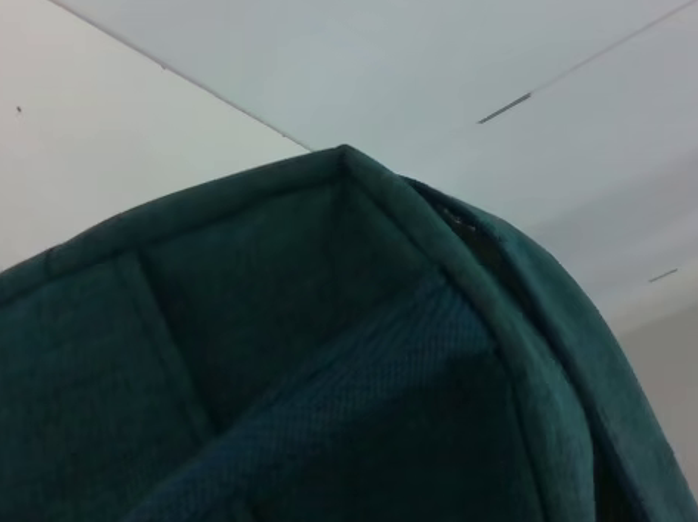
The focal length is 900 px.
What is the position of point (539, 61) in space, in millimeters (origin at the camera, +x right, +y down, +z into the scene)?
(131, -139, 631)

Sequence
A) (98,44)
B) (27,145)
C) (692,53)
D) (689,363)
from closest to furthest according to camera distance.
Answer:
(27,145) < (98,44) < (692,53) < (689,363)

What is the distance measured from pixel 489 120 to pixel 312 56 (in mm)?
200

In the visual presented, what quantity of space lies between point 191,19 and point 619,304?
106.9cm

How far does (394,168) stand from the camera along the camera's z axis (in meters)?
0.725

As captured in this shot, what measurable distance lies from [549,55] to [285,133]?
190 mm

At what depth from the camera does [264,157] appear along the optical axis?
585 millimetres

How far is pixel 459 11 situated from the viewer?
1.791 feet

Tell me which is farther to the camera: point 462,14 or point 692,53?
point 692,53

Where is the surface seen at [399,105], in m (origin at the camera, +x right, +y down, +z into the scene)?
(0.035, -0.109, 0.630)

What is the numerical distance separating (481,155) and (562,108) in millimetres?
75

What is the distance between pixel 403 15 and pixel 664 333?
1.227m

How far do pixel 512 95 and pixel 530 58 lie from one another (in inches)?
1.85

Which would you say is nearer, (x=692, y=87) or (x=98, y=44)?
(x=98, y=44)

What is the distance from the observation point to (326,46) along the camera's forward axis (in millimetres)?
537

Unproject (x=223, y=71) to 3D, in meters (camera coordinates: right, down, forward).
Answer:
(-0.075, -0.113, 0.530)

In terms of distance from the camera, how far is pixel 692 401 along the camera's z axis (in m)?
1.596

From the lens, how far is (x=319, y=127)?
0.627m

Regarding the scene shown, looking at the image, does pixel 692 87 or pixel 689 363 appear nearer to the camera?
pixel 692 87

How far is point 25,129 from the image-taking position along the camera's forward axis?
376 mm

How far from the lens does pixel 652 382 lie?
63.76 inches

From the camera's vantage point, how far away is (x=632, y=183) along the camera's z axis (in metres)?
0.918

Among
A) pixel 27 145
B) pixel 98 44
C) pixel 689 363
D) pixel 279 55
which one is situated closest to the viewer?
pixel 27 145
